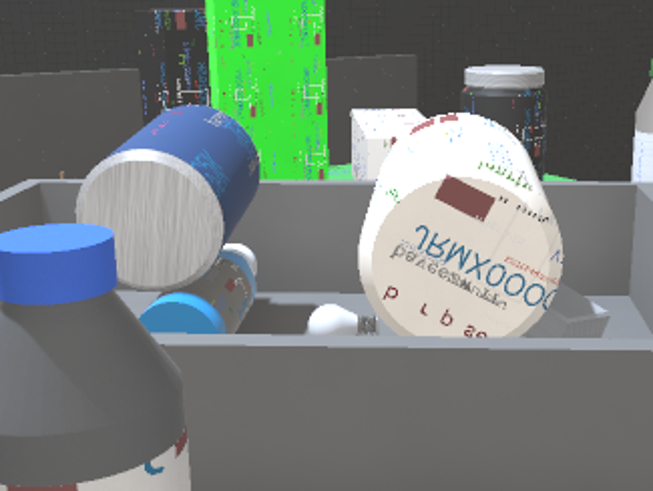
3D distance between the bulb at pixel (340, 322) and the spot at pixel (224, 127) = 12.8 cm
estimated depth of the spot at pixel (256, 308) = 60.6 cm
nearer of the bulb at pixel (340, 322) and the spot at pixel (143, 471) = The spot at pixel (143, 471)
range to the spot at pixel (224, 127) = 55.0 cm
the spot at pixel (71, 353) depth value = 23.9 cm
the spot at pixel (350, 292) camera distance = 63.2 cm
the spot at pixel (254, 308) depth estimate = 60.6 cm
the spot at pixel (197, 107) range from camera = 56.6 cm
